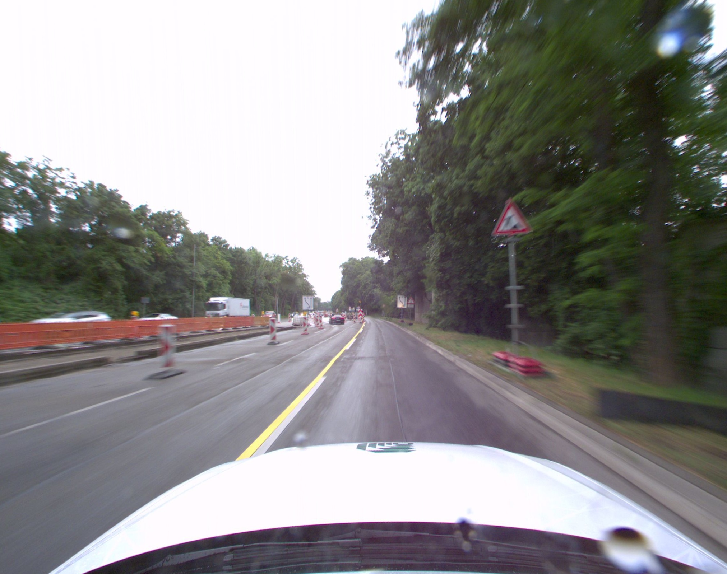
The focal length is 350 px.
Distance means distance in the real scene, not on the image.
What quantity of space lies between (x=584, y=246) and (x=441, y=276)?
20.3ft

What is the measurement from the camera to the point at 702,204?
35.5 ft

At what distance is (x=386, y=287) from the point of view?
68.2 meters

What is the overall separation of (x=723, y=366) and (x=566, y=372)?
4.18 m

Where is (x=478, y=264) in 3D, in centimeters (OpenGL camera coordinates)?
(637, 122, -1903)

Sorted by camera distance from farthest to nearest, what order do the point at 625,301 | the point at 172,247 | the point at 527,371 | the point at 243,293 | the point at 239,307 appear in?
the point at 243,293 > the point at 239,307 > the point at 172,247 > the point at 625,301 > the point at 527,371

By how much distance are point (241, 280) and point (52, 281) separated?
44.8 m

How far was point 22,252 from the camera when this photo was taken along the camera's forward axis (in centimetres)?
3209

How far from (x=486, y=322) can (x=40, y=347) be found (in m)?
22.3

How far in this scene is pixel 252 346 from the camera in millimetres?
15890

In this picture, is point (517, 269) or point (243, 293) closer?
point (517, 269)

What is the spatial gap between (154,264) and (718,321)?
49729 mm

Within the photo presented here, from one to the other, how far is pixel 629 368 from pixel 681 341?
5.50 ft

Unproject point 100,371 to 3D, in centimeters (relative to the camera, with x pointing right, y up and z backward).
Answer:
(-750, -242, -1025)

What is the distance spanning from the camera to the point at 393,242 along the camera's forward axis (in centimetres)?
3374

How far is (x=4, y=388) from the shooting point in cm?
798

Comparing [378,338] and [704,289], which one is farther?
[378,338]

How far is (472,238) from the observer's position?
20.6m

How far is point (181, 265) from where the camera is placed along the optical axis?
142 feet

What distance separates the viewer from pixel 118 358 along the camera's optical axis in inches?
515

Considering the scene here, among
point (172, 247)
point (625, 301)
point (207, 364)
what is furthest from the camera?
point (172, 247)

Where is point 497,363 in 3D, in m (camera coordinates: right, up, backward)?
(3.19, -1.81, -7.99)

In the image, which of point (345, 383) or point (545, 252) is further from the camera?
point (545, 252)
